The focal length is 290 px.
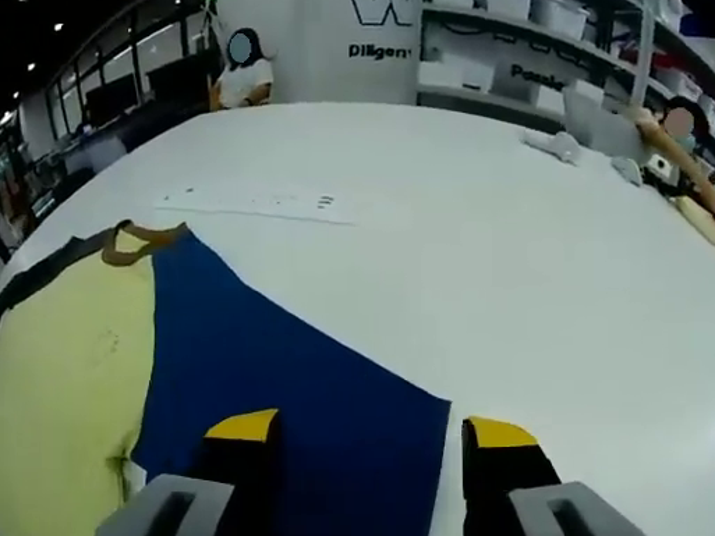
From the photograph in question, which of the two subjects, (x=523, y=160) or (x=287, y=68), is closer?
(x=523, y=160)

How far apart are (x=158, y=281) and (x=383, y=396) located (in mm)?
205

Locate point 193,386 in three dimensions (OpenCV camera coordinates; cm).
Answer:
(-9.9, 6.9, 14.6)

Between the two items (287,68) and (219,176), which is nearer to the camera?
(219,176)

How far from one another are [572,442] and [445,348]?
0.10 meters

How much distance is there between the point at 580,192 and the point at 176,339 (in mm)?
539

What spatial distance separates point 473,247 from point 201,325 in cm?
22.8

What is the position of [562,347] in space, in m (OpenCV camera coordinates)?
(0.144, 0.054, 0.165)

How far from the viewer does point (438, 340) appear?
6.96 inches

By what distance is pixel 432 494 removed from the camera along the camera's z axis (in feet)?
0.34

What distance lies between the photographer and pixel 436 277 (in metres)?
0.22

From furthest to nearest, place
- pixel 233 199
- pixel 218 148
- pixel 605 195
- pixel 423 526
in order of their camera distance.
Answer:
pixel 218 148 > pixel 605 195 > pixel 233 199 > pixel 423 526

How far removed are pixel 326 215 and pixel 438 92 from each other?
5.495ft

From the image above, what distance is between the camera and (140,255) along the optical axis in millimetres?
236

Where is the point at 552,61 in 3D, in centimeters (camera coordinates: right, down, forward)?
(151.9, -168.1, 151.8)

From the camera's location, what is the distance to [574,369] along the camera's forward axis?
5.94 inches

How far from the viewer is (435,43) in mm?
1723

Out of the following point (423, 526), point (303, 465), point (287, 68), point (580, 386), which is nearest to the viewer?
point (423, 526)

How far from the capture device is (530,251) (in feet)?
0.80

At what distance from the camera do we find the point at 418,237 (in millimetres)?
257

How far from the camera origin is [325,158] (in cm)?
40.2

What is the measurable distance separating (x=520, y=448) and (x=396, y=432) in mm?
71

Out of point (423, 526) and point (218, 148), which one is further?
point (218, 148)
